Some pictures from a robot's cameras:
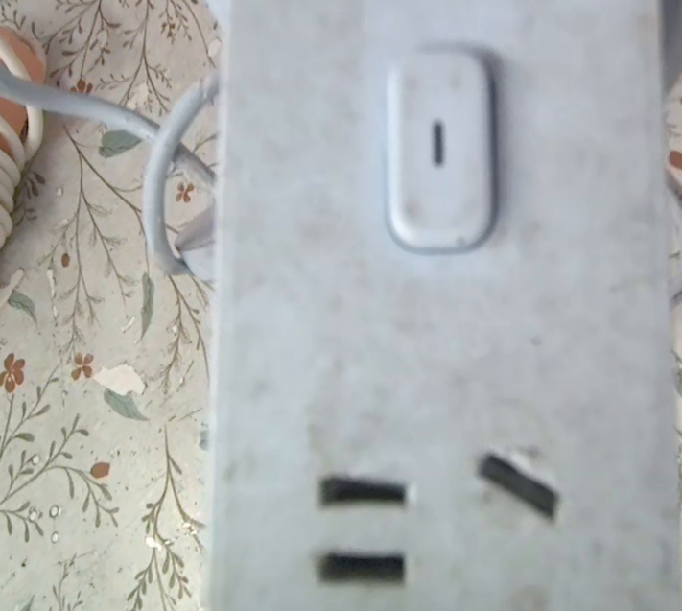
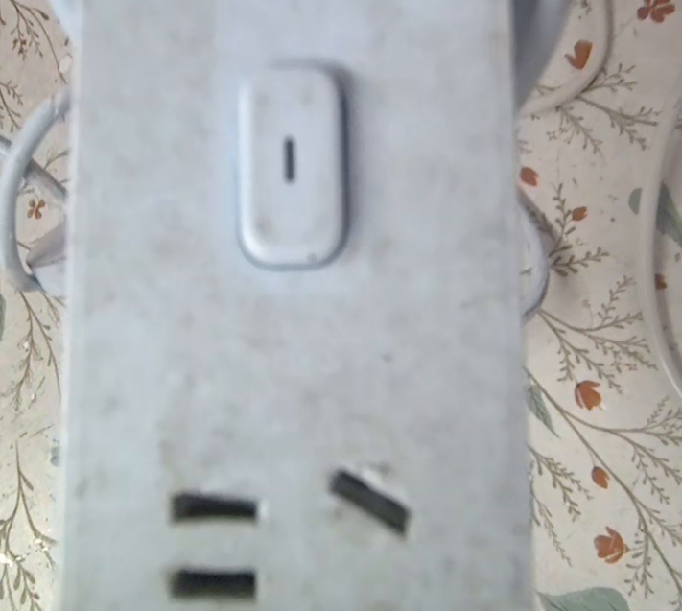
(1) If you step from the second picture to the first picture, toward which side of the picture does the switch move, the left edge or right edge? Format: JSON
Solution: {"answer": "right edge"}
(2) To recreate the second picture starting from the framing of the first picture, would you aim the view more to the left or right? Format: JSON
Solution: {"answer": "right"}
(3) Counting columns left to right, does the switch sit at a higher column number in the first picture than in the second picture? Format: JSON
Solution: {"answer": "yes"}
